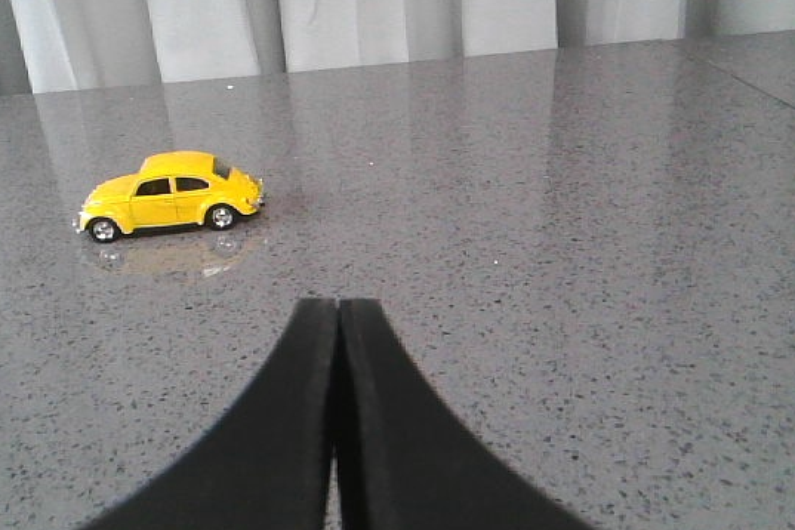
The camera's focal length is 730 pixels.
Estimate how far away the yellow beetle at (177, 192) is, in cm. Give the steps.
Real size ≈ 10.3 cm
Edges: (85, 203), (262, 183)
Apparent size = √((262 − 85)² + (203 − 183)²) = 178 px
Depth = focal length × real size / apparent size = 730 × 10.3 / 178 = 42.2 cm
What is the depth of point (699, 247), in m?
0.37
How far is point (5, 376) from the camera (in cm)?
31.7
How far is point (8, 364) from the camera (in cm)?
32.5
